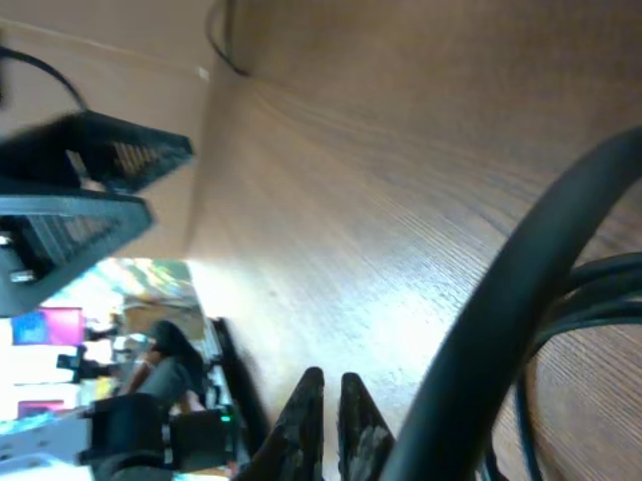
Query: Which is nearer to the camera, would you say: the point at <32, 382> or the point at <613, 243>?
Result: point at <613, 243>
Query: Which is nearer to the camera, would you say: the point at <292, 307> or the point at <633, 344>?
Result: point at <633, 344>
Query: Which is nearer to the camera, would you say: the point at <114, 174> or the point at <598, 346>?
Result: point at <598, 346>
Query: How far is it from the point at <613, 243> over to the point at <598, 346> in cm? Digits only.
Result: 4.3
